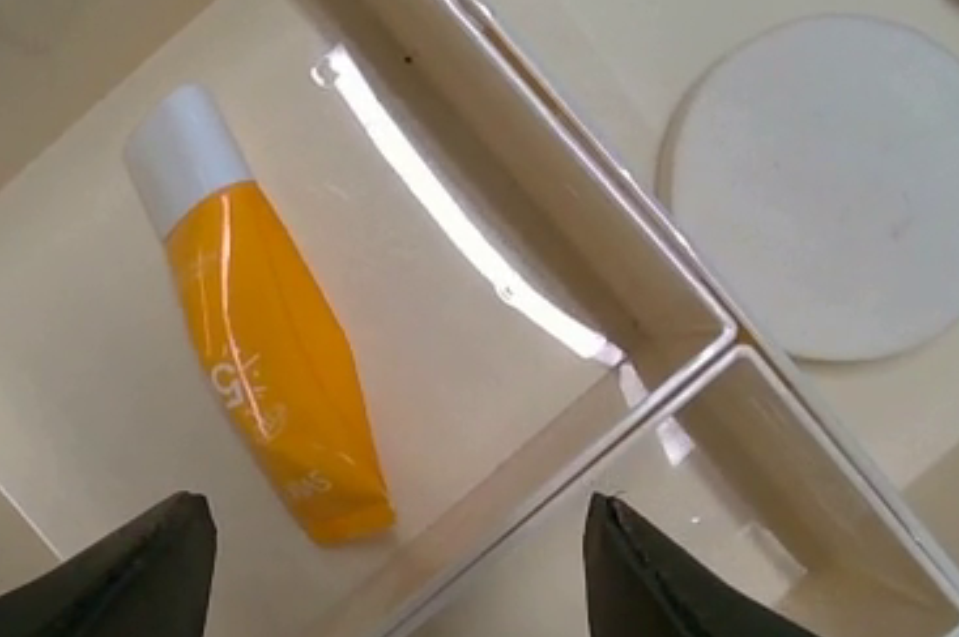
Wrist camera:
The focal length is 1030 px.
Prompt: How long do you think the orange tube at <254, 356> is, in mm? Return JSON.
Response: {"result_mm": 114}

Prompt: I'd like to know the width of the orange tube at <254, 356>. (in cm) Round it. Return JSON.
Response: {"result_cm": 3}

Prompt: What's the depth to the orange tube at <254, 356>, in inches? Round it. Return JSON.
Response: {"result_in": 9}

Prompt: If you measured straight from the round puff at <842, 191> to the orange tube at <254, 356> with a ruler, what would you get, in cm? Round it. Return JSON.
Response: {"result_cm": 15}

